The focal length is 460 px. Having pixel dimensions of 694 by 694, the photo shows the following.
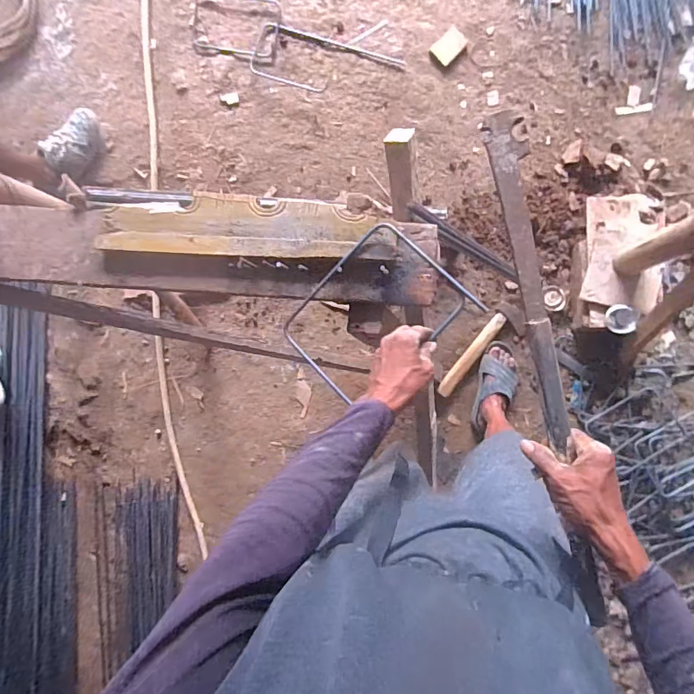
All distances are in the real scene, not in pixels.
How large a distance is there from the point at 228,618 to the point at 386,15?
164.2cm

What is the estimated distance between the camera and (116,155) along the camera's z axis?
1600 mm

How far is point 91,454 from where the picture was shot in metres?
1.881

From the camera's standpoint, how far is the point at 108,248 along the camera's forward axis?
2.401 ft

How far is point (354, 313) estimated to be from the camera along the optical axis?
689mm

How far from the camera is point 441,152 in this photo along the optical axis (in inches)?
55.83

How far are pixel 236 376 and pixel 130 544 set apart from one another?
820 mm

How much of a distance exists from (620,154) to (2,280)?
160.2 cm

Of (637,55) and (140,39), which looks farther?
(140,39)

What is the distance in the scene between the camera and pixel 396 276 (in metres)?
0.659

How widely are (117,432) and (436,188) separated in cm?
146.6

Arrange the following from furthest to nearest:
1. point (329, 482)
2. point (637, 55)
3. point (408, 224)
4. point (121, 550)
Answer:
point (121, 550) > point (637, 55) > point (408, 224) > point (329, 482)

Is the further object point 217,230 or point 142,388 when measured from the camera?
point 142,388

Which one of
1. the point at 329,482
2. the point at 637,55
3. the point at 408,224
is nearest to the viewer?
the point at 329,482

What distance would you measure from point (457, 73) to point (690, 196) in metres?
0.814

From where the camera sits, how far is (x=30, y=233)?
2.562 feet

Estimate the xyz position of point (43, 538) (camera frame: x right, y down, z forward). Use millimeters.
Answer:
(-1292, 826, 2040)

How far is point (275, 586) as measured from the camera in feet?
1.210

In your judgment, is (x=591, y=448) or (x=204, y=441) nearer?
(x=591, y=448)

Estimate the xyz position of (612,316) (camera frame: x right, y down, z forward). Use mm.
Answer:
(750, -84, 1236)

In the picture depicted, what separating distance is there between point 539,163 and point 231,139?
3.225 ft

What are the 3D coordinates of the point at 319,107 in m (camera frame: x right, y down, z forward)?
(-0.080, -0.750, 1.464)

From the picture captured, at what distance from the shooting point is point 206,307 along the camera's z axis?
1528 mm
